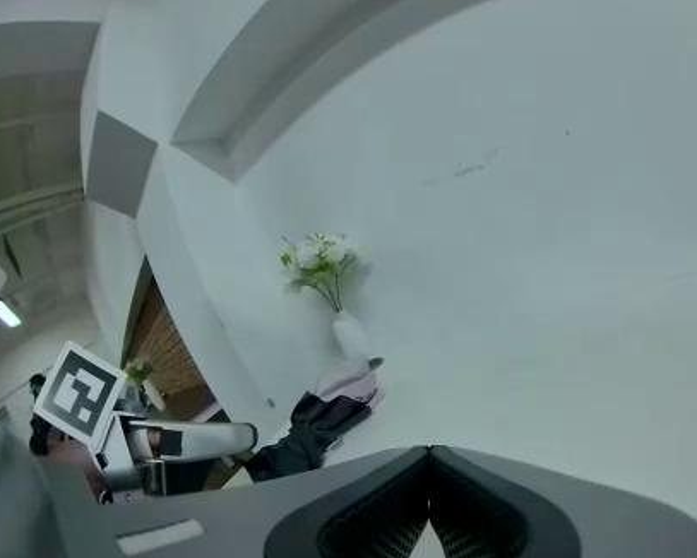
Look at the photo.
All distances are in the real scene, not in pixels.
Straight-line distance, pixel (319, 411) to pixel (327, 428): 1.1 inches.
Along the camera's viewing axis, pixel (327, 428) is 11.7 inches out.
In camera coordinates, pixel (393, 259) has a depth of 20.5 inches.
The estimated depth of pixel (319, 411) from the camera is 11.5 inches.
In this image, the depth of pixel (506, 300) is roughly 15.7 inches.
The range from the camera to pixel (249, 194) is 29.2 inches.
